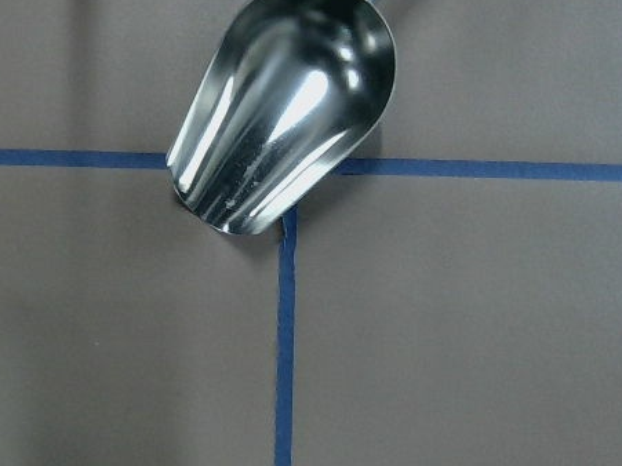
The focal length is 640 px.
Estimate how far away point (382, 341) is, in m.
0.38
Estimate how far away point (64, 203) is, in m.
0.39
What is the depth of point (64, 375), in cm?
38.1
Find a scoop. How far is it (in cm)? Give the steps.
Location: (295, 88)
Edge pixels: (233, 23), (387, 104)
Size in the image = √((387 − 233)² + (104 − 23)²) = 174 px
Physical size ≈ 9.5 cm
Distance = focal length × physical size ÷ size in the image = 640 × 9.5 ÷ 174 = 34.9 cm
